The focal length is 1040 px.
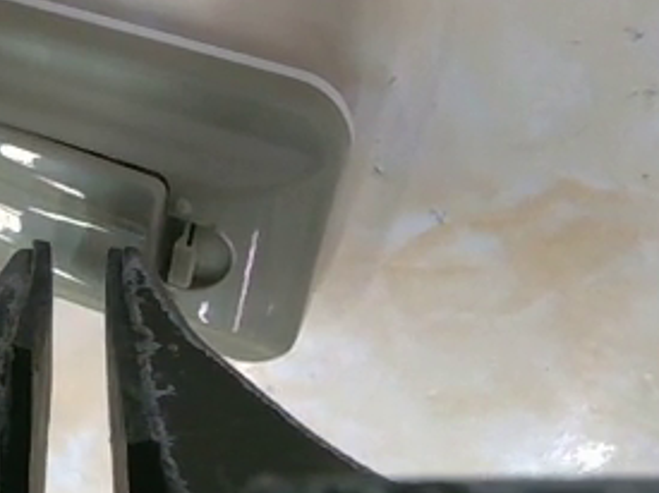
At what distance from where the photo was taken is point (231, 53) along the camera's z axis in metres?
0.155

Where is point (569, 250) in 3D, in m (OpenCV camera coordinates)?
(0.034, 0.000, 0.166)

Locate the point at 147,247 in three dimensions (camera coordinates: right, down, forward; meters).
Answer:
(-0.028, 0.000, 0.157)

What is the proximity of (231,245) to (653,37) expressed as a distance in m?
0.064

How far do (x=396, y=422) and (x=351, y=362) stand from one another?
0.014m

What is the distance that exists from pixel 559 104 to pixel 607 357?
0.044m

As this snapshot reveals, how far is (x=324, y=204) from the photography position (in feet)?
0.508

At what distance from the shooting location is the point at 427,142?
161mm

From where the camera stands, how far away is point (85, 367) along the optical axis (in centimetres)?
20.3

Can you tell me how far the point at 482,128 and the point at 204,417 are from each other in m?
0.083

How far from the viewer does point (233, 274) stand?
0.158 meters

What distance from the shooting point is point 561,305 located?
0.171 meters

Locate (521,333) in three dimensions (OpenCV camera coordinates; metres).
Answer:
(0.029, 0.013, 0.176)

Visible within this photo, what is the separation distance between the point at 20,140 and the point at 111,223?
1.9cm

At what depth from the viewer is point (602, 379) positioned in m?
0.177

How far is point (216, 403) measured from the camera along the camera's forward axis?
0.299ft

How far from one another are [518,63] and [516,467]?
7.4cm

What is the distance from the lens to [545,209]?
163 millimetres
